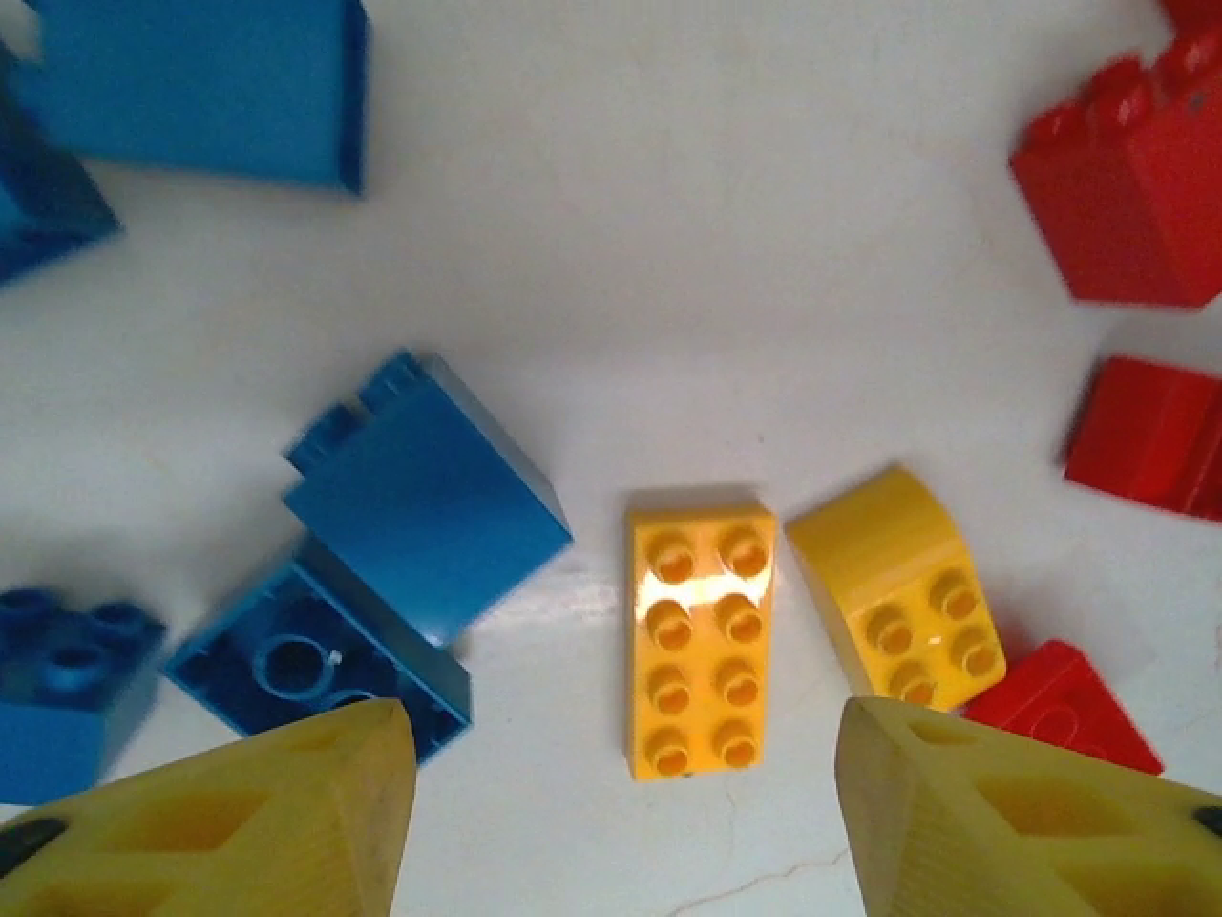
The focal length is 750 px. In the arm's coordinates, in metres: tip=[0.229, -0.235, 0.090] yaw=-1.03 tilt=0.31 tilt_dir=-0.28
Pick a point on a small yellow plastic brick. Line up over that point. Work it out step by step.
Small yellow plastic brick: pixel (701, 564)
Spot straight below the gripper: (545, 541)
Offset right in the image ≈ 0.032 m
Offset up in the image ≈ -0.004 m
Image right, in the arm's axes = (cos(yaw), sin(yaw)) = (cos(-1.03), sin(-1.03)) = (0.515, -0.857)
Image up, in the arm's axes = (-sin(yaw), cos(yaw)) = (0.857, 0.515)
Move = offset right * image right + offset up * image up = 0.032 * (0.515, -0.857) + (-0.004) * (0.857, 0.515) = (0.013, -0.029) m
Goal = tip + move = (0.229, -0.235) + (0.013, -0.029) = (0.242, -0.264) m
Length of the move = sqrt(0.013^2 + (-0.029)^2) = 0.032 m
Lined up to begin with (within 0.02 m)? 0.032 >= 0.02, so no
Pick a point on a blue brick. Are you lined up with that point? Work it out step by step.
Blue brick: pixel (417, 488)
Spot straight below the gripper: (545, 541)
Offset right in the image ≈ -0.025 m
Offset up in the image ≈ 0.023 m
Image right, in the arm's axes = (cos(yaw), sin(yaw)) = (cos(-1.03), sin(-1.03)) = (0.515, -0.857)
Image up, in the arm's axes = (-sin(yaw), cos(yaw)) = (0.857, 0.515)
Move = offset right * image right + offset up * image up = -0.025 * (0.515, -0.857) + 0.023 * (0.857, 0.515) = (0.007, 0.033) m
Goal = tip + move = (0.229, -0.235) + (0.007, 0.033) = (0.236, -0.202) m
Length of the move = sqrt(0.007^2 + 0.033^2) = 0.034 m
Lined up (within 0.02 m)? 0.034 >= 0.02, so no
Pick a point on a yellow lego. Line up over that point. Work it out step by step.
Yellow lego: pixel (888, 572)
Spot straight below the gripper: (545, 541)
Offset right in the image ≈ 0.072 m
Offset up in the image ≈ -0.007 m
Image right, in the arm's axes = (cos(yaw), sin(yaw)) = (cos(-1.03), sin(-1.03)) = (0.515, -0.857)
Image up, in the arm's axes = (-sin(yaw), cos(yaw)) = (0.857, 0.515)
Move = offset right * image right + offset up * image up = 0.072 * (0.515, -0.857) + (-0.007) * (0.857, 0.515) = (0.031, -0.065) m
Goal = tip + move = (0.229, -0.235) + (0.031, -0.065) = (0.260, -0.300) m
Length of the move = sqrt(0.031^2 + (-0.065)^2) = 0.072 m
Lined up to begin with (within 0.02 m)? 0.072 >= 0.02, so no
